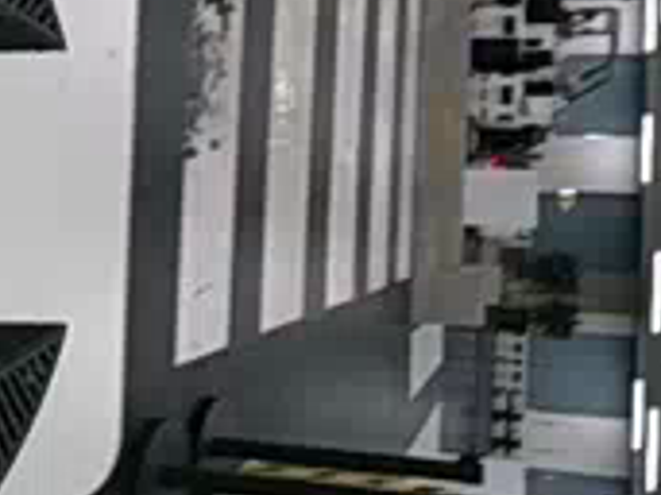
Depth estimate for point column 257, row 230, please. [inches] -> 123.8 inches
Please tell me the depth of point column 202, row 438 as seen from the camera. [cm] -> 271.4 centimetres
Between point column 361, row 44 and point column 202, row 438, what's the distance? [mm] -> 2619 millimetres
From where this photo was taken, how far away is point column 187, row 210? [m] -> 2.545 metres
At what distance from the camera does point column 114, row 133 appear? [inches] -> 24.2 inches
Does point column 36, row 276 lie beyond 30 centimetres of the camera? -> Yes
